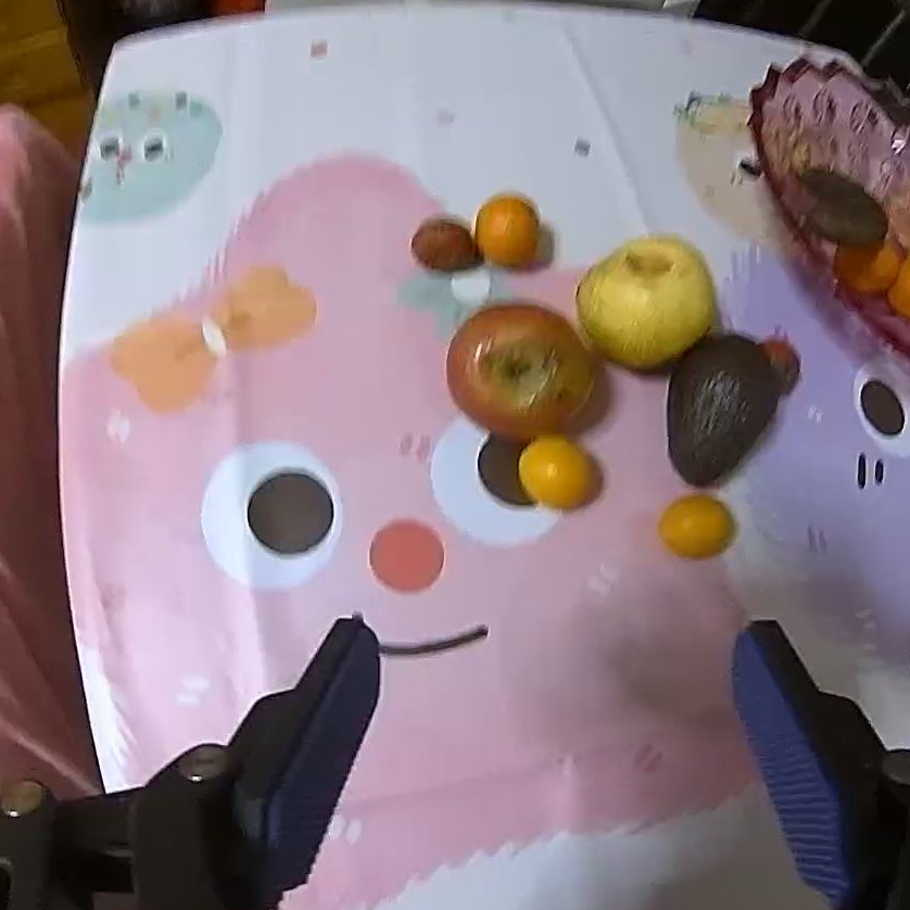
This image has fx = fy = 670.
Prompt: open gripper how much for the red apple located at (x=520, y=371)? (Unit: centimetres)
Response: 8 cm.

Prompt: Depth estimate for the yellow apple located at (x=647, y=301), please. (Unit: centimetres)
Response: 31 cm.

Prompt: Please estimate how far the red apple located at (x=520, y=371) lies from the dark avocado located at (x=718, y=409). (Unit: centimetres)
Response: 10 cm.

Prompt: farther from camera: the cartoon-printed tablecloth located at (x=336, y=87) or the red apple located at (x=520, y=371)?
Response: The cartoon-printed tablecloth.

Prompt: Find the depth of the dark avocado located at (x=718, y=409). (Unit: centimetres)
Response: 31 cm.

